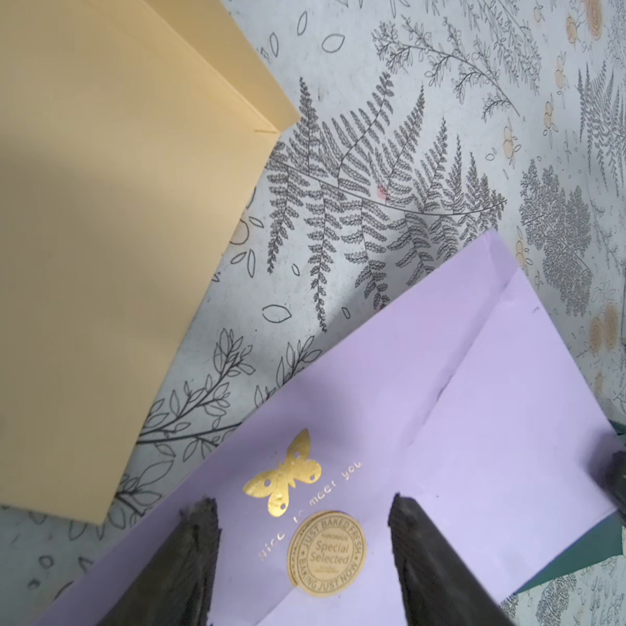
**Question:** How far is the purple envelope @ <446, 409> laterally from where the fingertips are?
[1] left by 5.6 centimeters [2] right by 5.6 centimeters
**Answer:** [2]

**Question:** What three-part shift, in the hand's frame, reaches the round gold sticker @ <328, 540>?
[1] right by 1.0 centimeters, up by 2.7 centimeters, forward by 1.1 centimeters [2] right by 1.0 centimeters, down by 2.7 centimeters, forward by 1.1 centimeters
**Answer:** [2]

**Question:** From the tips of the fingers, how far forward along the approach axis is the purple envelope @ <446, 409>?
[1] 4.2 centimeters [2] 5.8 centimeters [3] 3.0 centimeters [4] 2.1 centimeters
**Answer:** [1]

